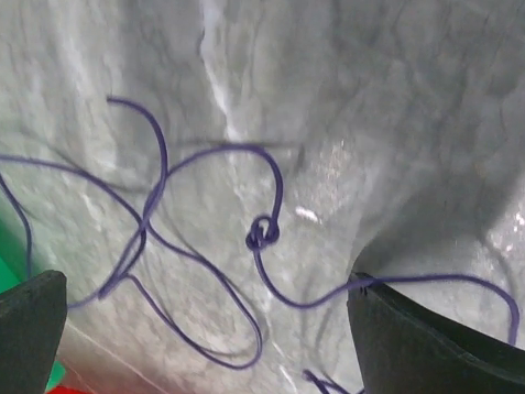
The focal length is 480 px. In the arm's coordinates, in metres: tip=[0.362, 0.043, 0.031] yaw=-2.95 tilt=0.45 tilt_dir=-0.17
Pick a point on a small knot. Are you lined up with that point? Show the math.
Small knot: at (264, 228)
Going straight down, the gripper lands at: (231, 237)
Gap right in the picture ≈ 0.011 m
Gap up in the picture ≈ 0.008 m
Picture right, in the arm's axes = (cos(yaw), sin(yaw)) = (cos(-2.95), sin(-2.95)) = (-0.982, -0.190)
Picture up, in the arm's axes = (-sin(yaw), cos(yaw)) = (0.190, -0.982)
Move = gap right × picture right + gap up × picture up = 0.011 × (-0.982, -0.190) + 0.008 × (0.190, -0.982) = (-0.009, -0.010) m
New position = tip + move = (0.362, 0.043) + (-0.009, -0.010) = (0.353, 0.033) m
Length of the move = √((-0.009)² + (-0.010)²) = 0.013 m
Lined up (within 0.02 m)? 0.013 < 0.02, so yes
